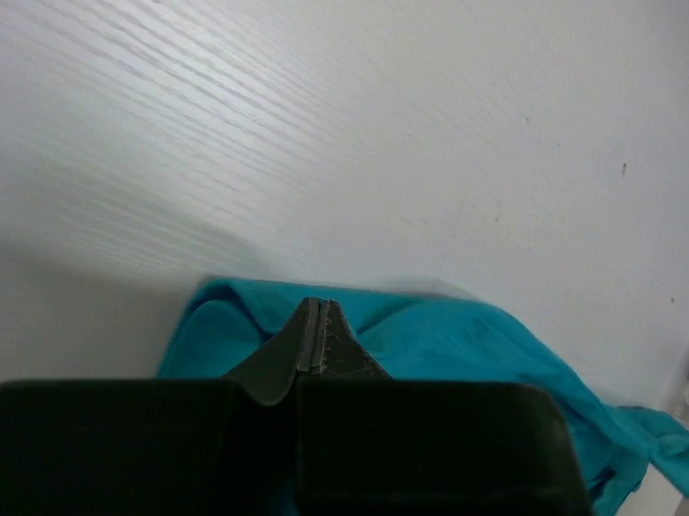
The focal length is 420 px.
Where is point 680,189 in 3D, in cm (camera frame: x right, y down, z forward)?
(30.2, -6.4, 36.7)

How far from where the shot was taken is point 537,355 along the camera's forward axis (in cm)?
30.0

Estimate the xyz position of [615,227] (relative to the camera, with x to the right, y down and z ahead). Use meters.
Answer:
(0.219, -0.027, 0.329)

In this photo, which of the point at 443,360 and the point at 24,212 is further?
the point at 443,360

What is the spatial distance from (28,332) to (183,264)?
5.7 cm

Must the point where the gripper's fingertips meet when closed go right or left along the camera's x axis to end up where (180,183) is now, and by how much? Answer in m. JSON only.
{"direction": "left", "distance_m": 0.054}

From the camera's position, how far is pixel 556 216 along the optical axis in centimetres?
28.5

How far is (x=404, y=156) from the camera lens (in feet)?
0.68

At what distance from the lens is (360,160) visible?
19.6cm

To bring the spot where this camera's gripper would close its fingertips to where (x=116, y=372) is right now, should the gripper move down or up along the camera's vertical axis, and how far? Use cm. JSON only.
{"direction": "down", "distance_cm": 2.7}

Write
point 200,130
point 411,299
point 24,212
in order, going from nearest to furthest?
1. point 24,212
2. point 200,130
3. point 411,299

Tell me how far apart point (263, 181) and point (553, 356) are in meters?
0.26

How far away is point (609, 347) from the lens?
383 mm

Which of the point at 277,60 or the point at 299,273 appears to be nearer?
the point at 277,60

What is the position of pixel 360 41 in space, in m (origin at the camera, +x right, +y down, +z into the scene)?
(0.010, -0.095, 0.180)

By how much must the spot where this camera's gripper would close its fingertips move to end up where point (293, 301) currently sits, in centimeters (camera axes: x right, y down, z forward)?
(-1.4, 0.1, 4.4)

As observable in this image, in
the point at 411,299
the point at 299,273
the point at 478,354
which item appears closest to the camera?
the point at 299,273

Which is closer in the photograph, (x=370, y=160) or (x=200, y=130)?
(x=200, y=130)

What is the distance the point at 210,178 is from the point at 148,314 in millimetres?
59

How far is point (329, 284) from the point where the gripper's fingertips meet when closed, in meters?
0.06

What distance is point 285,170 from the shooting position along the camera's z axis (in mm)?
179

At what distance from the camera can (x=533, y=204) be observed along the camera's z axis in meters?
0.27

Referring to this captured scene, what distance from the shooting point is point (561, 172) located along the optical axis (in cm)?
27.5

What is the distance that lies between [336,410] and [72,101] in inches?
5.85

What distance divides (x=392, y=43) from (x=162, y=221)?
0.13 m

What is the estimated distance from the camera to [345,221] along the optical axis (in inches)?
7.92

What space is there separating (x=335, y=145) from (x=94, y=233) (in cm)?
10.3
